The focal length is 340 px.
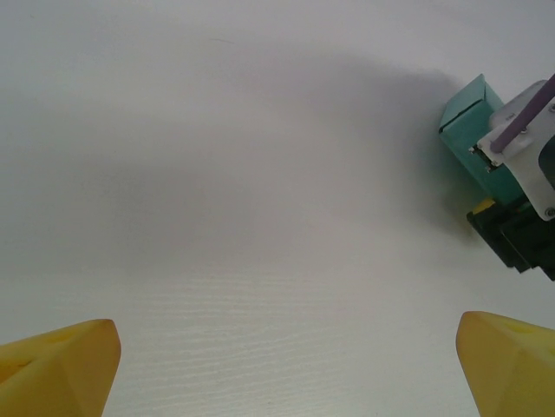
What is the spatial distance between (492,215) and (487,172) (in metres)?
0.036

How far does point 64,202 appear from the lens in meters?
0.203

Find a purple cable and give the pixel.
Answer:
(525, 117)

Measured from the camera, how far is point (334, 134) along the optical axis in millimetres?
305

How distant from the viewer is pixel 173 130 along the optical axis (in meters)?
0.243

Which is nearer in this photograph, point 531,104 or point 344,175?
point 531,104

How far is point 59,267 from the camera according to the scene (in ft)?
0.634

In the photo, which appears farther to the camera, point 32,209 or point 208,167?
point 208,167

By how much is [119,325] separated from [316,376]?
13.8 centimetres

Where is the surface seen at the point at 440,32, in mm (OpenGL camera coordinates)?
(207, 219, -420)

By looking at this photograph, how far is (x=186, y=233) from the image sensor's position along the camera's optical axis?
0.228 meters

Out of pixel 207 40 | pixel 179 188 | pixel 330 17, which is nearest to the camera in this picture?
pixel 179 188

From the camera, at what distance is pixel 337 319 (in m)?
0.258

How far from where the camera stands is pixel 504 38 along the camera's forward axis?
486 millimetres

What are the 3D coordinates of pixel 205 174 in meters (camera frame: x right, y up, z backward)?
(-0.049, 0.025, -0.245)

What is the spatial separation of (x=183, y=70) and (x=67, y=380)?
9.24 inches

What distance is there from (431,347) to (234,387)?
6.90 inches

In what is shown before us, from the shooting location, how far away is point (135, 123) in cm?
23.3
